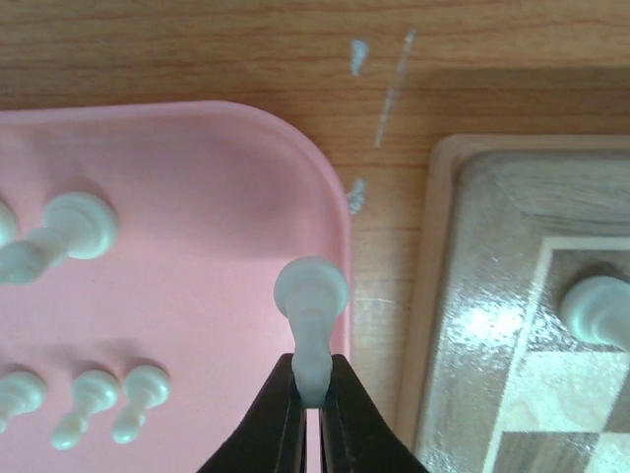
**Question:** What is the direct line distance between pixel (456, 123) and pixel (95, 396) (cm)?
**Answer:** A straight line from pixel (456, 123) to pixel (95, 396) would be 14.5 cm long.

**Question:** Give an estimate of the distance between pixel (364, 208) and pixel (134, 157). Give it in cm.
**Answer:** In the real scene, pixel (364, 208) and pixel (134, 157) are separated by 6.7 cm, point to point.

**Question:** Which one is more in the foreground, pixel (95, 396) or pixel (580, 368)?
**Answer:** Of pixel (95, 396) and pixel (580, 368), the camera is closer to pixel (580, 368).

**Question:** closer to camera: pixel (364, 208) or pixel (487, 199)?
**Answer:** When pixel (364, 208) and pixel (487, 199) are compared by distance to the camera, the closer is pixel (487, 199).

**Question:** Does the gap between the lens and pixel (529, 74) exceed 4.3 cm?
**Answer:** Yes

